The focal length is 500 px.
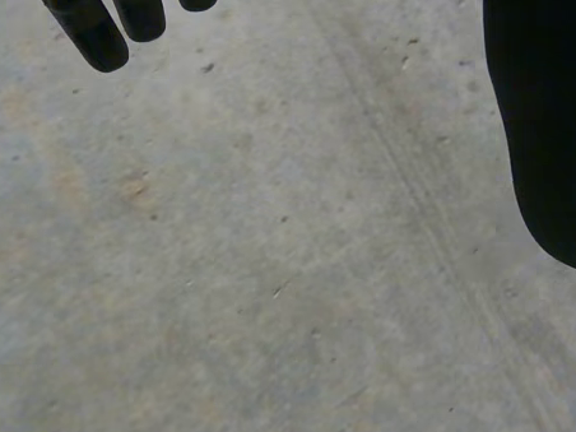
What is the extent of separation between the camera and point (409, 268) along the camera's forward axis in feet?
1.61

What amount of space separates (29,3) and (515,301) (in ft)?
1.86

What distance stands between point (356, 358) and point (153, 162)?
266 mm

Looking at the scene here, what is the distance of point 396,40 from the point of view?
524mm

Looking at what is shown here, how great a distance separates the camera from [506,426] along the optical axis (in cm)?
48.1

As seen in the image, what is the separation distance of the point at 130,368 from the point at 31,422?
9.0cm

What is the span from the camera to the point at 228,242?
47.5 cm

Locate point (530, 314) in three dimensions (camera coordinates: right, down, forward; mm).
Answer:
(241, 97, 498)

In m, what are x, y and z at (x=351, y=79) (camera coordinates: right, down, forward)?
(0.066, -0.142, 0.513)

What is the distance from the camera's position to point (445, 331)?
0.49 meters

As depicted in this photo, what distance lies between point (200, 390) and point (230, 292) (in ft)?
0.29

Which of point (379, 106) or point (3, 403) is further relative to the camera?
point (379, 106)

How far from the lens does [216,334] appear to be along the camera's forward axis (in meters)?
0.46

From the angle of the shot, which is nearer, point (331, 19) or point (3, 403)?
point (3, 403)

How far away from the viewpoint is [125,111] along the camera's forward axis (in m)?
0.48

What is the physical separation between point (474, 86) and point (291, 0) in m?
0.22

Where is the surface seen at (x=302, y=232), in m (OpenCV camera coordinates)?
(0.014, 0.016, 0.485)

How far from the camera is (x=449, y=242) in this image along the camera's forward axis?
0.50 metres

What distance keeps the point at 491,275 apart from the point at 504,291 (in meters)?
0.02

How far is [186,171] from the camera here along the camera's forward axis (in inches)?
18.89
